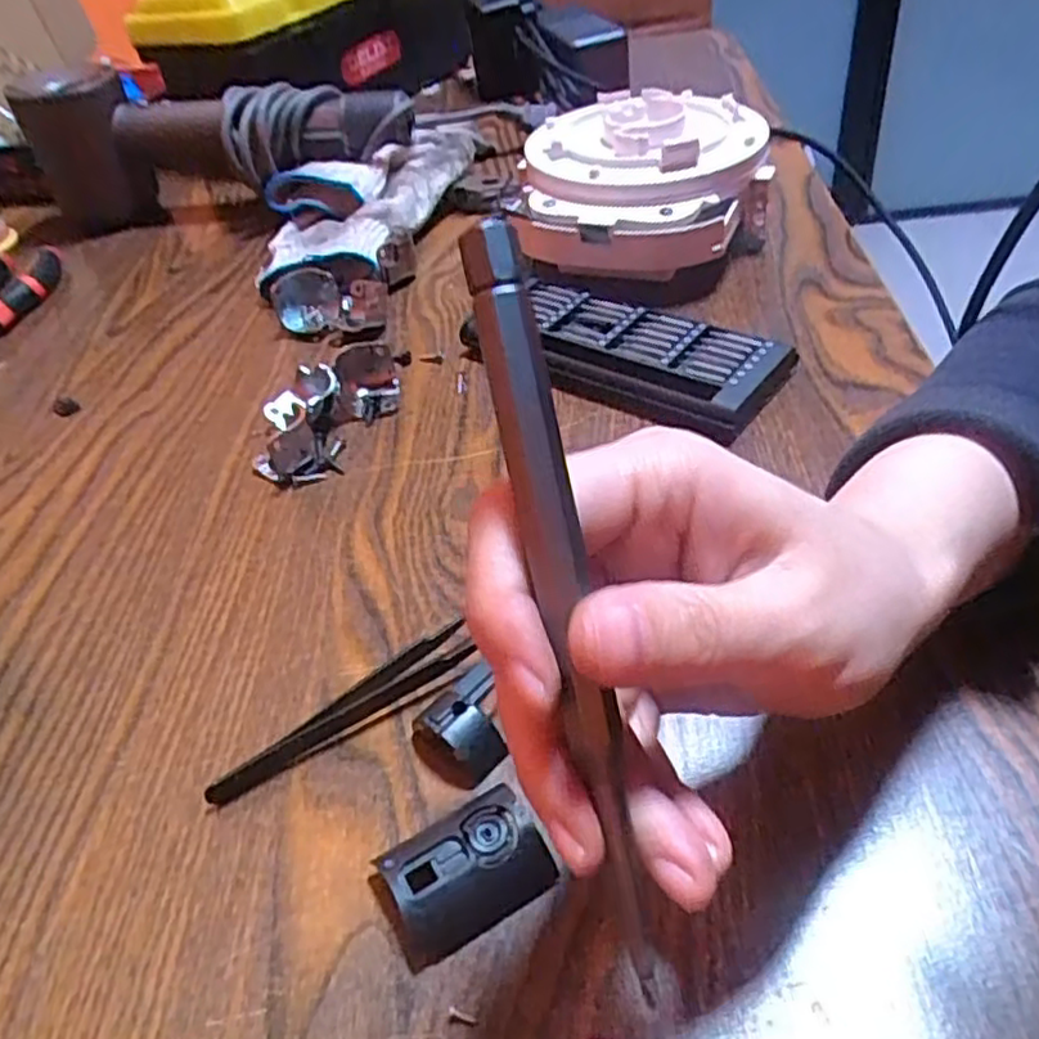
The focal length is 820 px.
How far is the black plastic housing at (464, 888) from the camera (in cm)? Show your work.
Endpoints: (389, 921), (538, 829)
Actual size ≈ 4.9 cm
Size in pixels = √((538 − 389)² + (921 − 829)²) = 175 px
Depth = focal length × actual size ÷ size in pixels = 820 × 4.9 ÷ 175 = 23.0 cm
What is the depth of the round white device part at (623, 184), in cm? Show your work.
Endpoints: (505, 203), (766, 203)
Actual size ≈ 15.2 cm
Size in pixels = 766 − 505 = 261 px
Depth = focal length × actual size ÷ size in pixels = 820 × 15.2 ÷ 261 = 47.8 cm
